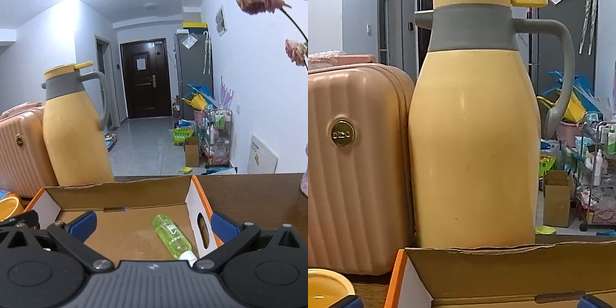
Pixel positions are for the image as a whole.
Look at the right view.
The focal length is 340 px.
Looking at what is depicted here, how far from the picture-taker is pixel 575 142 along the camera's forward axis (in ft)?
7.643

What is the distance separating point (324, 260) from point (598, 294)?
1.040 feet

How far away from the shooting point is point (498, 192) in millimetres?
326

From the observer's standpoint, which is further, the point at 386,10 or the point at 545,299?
the point at 386,10

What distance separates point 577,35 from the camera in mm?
2651

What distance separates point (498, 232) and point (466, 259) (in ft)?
0.151

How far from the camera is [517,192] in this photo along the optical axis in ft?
1.101

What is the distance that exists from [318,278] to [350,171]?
10.9cm

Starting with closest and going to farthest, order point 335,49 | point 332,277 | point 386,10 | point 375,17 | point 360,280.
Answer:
1. point 332,277
2. point 360,280
3. point 335,49
4. point 375,17
5. point 386,10

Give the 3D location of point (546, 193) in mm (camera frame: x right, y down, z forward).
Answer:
(521, 238, 2021)

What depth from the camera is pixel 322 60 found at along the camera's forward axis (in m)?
0.372

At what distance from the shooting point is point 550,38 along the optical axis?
2.697 m

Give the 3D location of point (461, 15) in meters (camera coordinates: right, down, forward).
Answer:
(-0.001, -0.133, 0.300)

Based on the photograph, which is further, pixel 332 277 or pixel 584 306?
pixel 332 277

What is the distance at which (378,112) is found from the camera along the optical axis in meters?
0.309

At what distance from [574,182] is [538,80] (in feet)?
3.390

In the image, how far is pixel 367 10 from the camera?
2.860m

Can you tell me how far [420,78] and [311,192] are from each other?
0.538 feet

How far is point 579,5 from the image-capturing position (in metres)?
2.572

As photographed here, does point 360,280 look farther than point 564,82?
Yes

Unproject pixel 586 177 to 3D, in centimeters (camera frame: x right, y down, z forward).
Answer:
(77.9, 12.9, 201.0)

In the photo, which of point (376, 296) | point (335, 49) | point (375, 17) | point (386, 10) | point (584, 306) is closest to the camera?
point (584, 306)

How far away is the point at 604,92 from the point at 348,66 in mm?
2454
